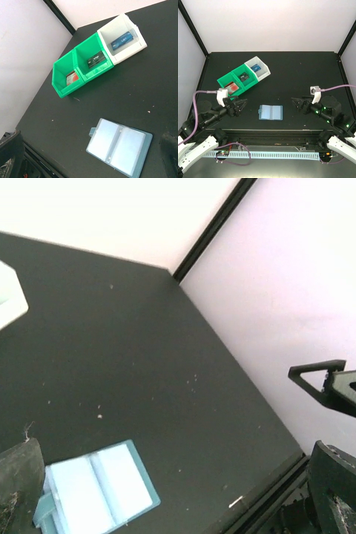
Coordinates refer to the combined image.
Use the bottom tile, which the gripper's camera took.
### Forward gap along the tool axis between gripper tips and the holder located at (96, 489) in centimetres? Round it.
~19 cm

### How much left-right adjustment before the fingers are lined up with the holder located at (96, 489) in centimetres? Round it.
10 cm left

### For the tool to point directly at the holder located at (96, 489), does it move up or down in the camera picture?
down

